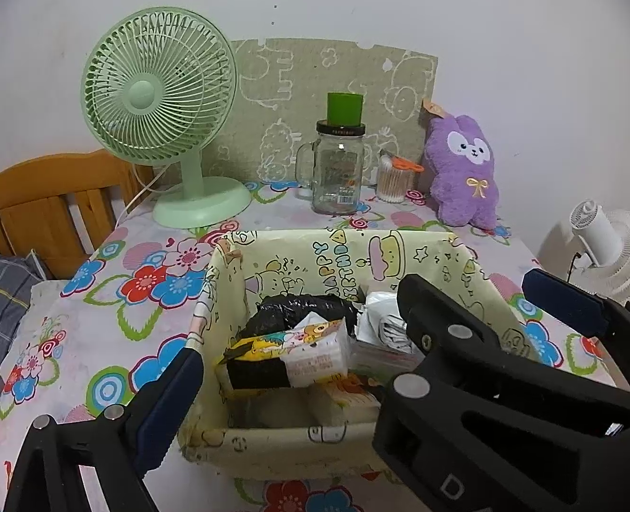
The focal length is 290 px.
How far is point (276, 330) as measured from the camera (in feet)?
0.660

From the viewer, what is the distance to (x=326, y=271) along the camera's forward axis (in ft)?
0.758

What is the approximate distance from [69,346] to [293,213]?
0.364 metres

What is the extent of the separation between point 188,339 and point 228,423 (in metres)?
0.055

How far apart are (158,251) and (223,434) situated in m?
0.328

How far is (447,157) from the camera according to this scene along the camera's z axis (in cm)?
44.0

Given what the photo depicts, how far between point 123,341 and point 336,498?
23.7cm

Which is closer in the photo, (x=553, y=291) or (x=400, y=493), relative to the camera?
(x=553, y=291)

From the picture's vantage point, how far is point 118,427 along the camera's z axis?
0.190 ft

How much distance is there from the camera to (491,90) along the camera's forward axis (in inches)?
17.42

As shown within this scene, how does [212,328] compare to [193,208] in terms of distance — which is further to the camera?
[193,208]

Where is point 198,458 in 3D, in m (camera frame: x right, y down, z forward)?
(-0.047, 0.080, 0.089)

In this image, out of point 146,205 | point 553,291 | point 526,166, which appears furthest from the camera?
point 526,166

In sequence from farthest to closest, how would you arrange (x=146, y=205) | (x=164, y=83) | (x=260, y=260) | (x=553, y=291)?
(x=146, y=205)
(x=164, y=83)
(x=260, y=260)
(x=553, y=291)

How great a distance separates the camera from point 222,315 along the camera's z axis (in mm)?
176

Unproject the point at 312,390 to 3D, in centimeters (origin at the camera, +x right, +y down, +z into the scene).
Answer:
(-0.1, 7.5, 15.1)

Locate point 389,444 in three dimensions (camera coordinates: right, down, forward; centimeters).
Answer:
(1.6, 4.0, 5.2)

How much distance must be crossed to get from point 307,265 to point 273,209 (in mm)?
259

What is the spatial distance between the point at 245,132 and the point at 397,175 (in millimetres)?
290

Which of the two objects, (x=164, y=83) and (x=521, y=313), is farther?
(x=521, y=313)

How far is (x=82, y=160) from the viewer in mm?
468

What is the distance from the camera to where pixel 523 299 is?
309 mm

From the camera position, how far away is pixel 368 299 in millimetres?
206
